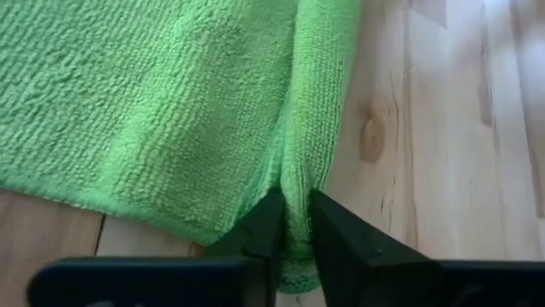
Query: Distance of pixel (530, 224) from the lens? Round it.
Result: 19 centimetres
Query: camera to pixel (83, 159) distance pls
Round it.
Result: 9 centimetres
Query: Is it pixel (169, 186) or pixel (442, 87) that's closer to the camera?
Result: pixel (169, 186)
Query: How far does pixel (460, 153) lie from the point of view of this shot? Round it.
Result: 17 centimetres
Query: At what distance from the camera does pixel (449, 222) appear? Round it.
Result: 16 centimetres
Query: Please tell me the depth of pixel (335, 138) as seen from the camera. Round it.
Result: 11 centimetres
